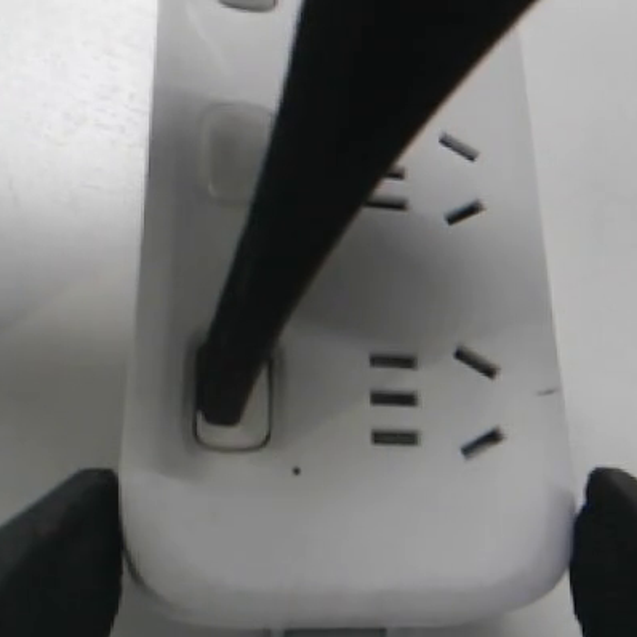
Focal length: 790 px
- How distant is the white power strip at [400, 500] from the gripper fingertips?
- 0.015 m
